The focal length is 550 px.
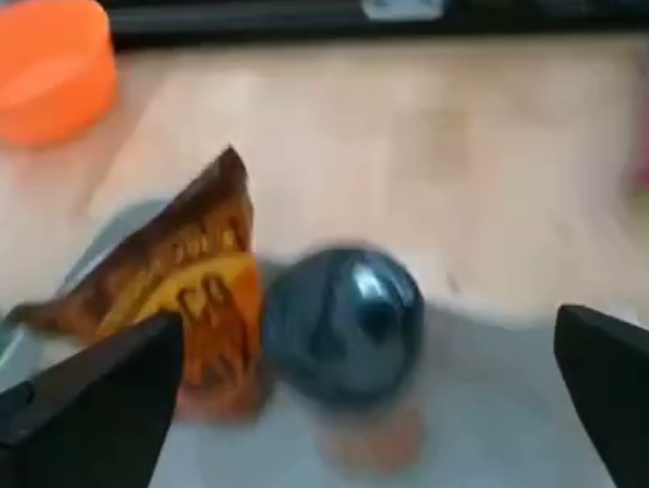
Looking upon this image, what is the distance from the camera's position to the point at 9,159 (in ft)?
1.14

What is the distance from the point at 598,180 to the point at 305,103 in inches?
6.78

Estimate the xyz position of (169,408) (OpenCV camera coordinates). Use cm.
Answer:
(-2.8, 2.9, 9.8)

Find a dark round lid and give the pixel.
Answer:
(344, 323)

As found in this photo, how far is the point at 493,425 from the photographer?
0.22 meters

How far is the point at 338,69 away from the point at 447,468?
0.816ft

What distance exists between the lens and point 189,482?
0.22 metres

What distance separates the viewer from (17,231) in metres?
0.31

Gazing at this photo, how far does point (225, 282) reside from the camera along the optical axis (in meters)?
0.17

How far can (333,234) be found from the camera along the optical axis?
28.4 centimetres

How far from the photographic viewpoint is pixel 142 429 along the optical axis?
8.8 centimetres

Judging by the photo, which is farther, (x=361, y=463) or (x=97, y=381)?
(x=361, y=463)

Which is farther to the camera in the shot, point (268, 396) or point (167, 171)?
point (167, 171)

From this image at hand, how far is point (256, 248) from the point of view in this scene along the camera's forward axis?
28.6 cm

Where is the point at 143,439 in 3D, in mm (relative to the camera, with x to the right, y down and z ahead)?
(-29, 31, 88)

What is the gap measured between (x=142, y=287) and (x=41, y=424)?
99mm

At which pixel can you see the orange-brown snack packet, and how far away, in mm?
[174, 296], 164 mm

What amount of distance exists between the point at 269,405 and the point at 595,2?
30.9 centimetres

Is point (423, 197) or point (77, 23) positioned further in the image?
point (77, 23)
